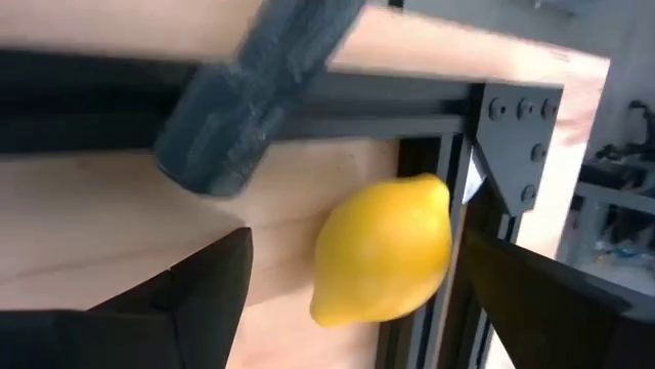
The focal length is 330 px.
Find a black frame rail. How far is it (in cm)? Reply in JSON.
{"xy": [85, 103], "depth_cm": 6.6}
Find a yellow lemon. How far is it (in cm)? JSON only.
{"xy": [383, 242], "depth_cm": 10.9}
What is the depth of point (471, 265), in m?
0.105
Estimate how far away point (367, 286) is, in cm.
11.0
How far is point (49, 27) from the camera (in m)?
0.074
